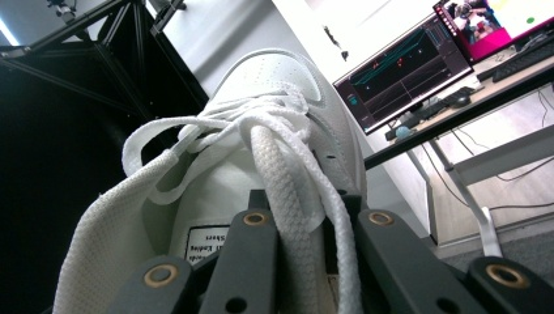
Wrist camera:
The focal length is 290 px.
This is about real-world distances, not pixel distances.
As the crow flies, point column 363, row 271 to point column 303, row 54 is 5.5 feet.
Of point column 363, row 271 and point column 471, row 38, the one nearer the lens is point column 363, row 271.
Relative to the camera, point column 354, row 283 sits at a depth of 0.2 feet.
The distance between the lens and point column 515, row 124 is 5.1 feet.
